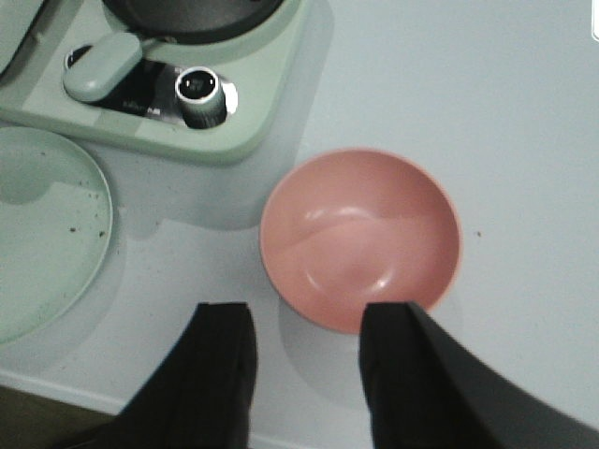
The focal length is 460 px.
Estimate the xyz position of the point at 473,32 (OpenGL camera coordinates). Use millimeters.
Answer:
(160, 172, -437)

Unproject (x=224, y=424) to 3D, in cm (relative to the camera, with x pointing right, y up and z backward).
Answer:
(-1.2, -3.2, -7.0)

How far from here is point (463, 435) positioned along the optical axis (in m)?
0.07

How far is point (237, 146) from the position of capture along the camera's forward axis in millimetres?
339

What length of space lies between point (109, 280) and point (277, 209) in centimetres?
14.9

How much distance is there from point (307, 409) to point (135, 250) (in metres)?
0.18

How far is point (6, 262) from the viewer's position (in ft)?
1.18

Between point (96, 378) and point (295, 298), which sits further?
point (96, 378)

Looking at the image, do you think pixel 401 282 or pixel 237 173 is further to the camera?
pixel 237 173

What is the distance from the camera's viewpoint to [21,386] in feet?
1.09

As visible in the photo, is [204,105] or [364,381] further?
[204,105]

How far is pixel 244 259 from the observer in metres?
0.36

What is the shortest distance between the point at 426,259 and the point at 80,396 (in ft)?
0.87

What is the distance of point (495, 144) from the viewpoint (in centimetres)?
39.3

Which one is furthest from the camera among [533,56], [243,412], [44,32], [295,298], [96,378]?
[533,56]

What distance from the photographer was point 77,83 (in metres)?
0.31

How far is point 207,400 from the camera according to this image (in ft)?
0.25

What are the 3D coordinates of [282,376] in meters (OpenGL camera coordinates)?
(-0.015, -0.116, -0.331)

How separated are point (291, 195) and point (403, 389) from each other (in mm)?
250

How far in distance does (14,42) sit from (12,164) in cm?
9.9

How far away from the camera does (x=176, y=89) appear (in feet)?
1.08

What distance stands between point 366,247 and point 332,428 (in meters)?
0.13

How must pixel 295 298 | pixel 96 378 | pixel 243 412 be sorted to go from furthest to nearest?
1. pixel 96 378
2. pixel 295 298
3. pixel 243 412
